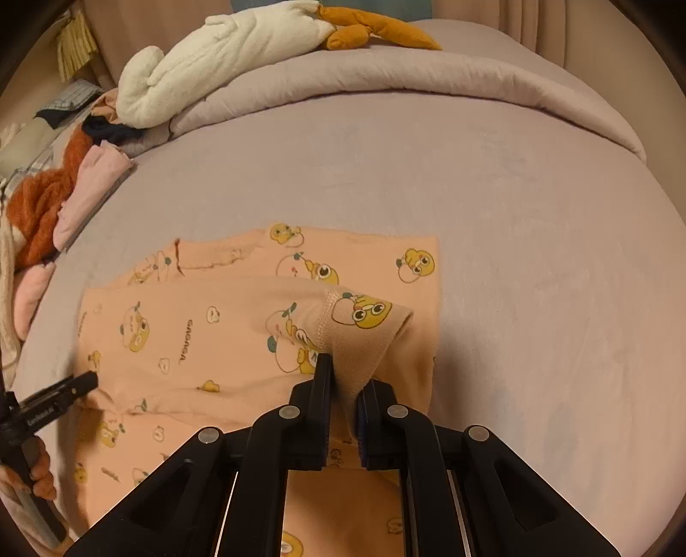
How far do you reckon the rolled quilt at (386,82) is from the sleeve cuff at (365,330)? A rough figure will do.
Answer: 43 cm
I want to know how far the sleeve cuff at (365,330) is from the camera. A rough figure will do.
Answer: 11 cm
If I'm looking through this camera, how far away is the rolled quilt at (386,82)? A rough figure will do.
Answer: 33 cm
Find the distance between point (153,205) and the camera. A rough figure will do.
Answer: 30 cm
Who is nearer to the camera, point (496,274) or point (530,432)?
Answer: point (530,432)
